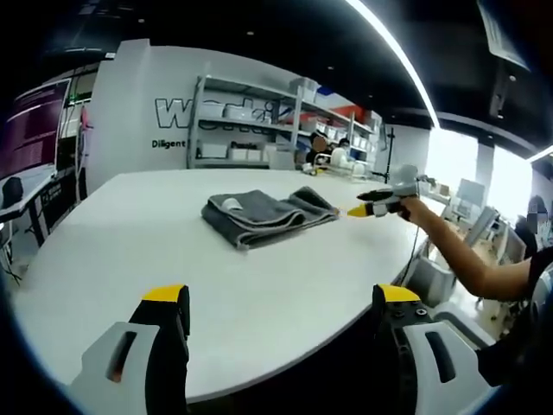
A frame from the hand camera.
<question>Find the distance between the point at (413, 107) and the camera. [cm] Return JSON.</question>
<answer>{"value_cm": 344.1}</answer>
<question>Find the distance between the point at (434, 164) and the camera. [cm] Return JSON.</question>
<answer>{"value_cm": 416.2}</answer>
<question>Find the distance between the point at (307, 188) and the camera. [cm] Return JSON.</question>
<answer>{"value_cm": 57.5}</answer>
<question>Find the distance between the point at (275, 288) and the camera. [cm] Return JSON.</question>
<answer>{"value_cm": 22.5}</answer>
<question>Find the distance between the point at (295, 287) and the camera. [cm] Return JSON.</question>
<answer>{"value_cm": 23.0}</answer>
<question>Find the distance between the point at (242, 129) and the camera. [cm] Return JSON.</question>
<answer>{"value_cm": 284.6}</answer>
